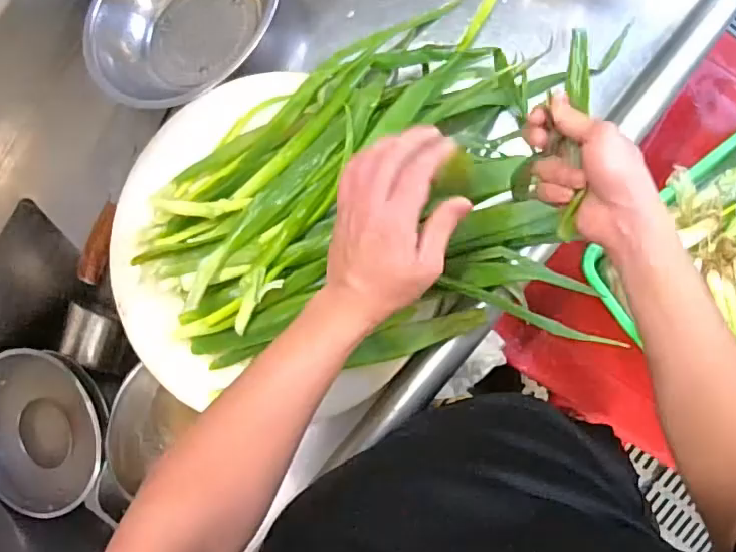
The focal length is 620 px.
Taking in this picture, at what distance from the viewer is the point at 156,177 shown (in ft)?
2.073

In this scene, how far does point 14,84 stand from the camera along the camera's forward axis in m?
0.713

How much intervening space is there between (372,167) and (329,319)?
0.390 ft

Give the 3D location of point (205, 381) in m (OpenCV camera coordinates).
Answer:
(-0.167, 0.105, 0.610)

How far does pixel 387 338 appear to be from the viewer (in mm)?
590

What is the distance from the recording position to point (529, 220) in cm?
58.6

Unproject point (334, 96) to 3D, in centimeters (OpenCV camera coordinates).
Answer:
(-3.5, -17.5, 59.3)

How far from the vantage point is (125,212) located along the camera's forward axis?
24.91 inches

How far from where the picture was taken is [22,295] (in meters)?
0.945

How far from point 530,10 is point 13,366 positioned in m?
0.978

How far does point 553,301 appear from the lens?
37.92 inches

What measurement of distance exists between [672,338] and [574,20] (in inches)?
17.01

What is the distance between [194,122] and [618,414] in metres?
0.719

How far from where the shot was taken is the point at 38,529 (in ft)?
3.009

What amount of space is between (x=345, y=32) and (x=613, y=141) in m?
0.405

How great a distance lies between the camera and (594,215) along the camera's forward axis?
17.80 inches

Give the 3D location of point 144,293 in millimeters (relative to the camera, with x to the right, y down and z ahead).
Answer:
(-233, 16, 616)

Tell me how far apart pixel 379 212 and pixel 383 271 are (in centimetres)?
4.4
